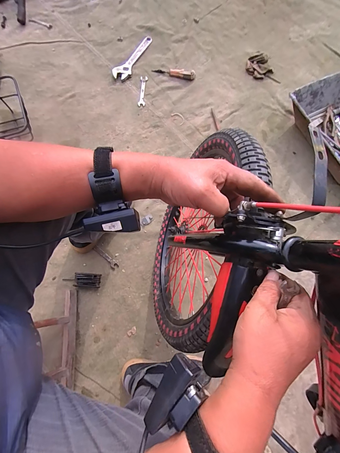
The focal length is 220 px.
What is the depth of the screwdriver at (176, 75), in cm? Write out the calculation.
Edges: (151, 71), (195, 75)
Actual size across the line of sight ≈ 19.4 cm
Apparent size = √((195 − 151)² + (75 − 71)²) = 44 px
Distance from the camera = focal length × actual size / apparent size = 220 × 19.4 / 44 = 97.0 cm
